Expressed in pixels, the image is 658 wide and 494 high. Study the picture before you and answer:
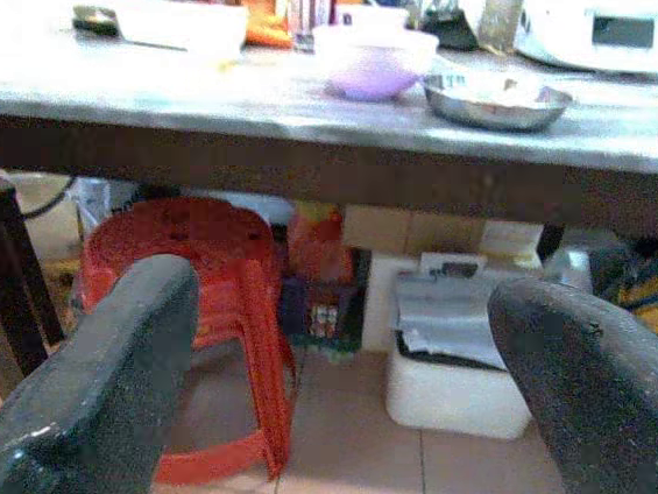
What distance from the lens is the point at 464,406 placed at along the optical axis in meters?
0.943

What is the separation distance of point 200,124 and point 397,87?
0.211m

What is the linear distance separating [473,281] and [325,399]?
1.369 feet

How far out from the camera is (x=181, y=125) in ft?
1.477

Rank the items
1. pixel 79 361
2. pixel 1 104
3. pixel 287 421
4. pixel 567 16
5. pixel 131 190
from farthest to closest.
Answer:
1. pixel 131 190
2. pixel 287 421
3. pixel 567 16
4. pixel 1 104
5. pixel 79 361

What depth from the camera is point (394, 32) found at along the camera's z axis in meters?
0.578

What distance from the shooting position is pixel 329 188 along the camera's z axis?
489mm

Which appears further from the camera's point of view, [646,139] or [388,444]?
[388,444]

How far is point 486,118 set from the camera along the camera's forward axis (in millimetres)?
442

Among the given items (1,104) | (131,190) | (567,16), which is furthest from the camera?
(131,190)

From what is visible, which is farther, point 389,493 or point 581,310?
point 389,493

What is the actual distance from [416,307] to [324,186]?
504 millimetres

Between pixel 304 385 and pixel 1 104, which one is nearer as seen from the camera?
pixel 1 104

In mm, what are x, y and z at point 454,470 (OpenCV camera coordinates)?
(250, 444, 929)

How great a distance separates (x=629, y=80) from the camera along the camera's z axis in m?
0.741

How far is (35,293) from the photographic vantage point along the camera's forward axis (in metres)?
1.049

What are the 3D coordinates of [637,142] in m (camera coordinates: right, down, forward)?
(0.293, -0.099, 0.450)

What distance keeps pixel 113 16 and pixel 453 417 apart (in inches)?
38.23

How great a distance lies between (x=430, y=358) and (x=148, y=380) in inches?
33.67

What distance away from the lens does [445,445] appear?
976mm

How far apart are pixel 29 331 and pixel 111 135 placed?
43.6cm

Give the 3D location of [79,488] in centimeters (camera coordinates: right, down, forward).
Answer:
(-3.1, 3.0, 5.7)

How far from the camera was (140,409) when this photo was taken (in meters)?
0.071
